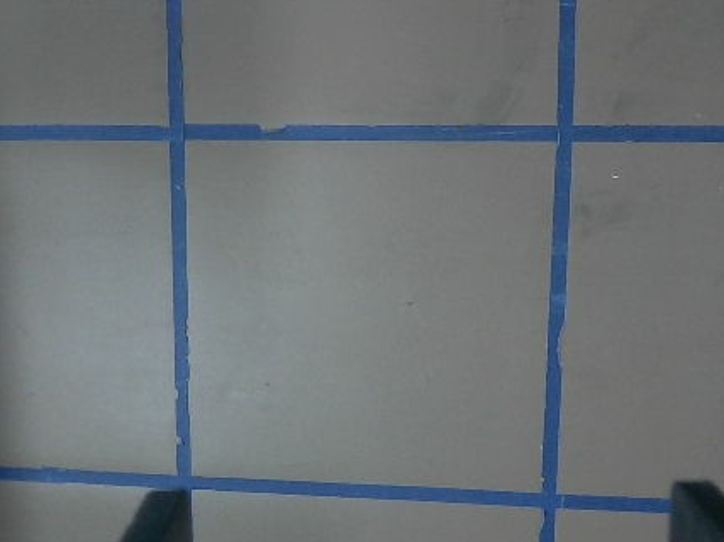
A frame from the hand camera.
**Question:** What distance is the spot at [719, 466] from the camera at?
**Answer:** 50.5 centimetres

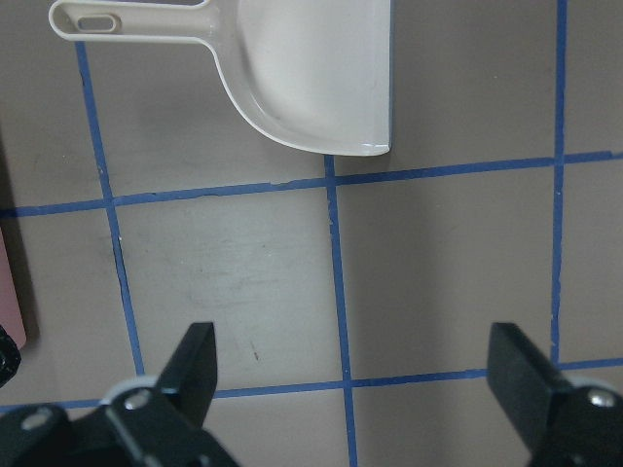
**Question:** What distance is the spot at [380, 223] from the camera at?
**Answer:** 48.1 centimetres

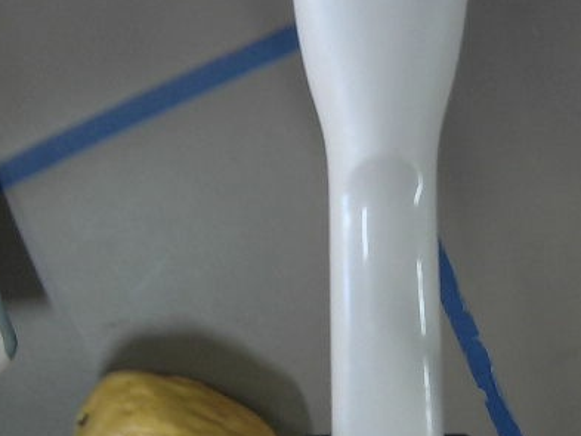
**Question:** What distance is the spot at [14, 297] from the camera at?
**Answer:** 28.0 centimetres

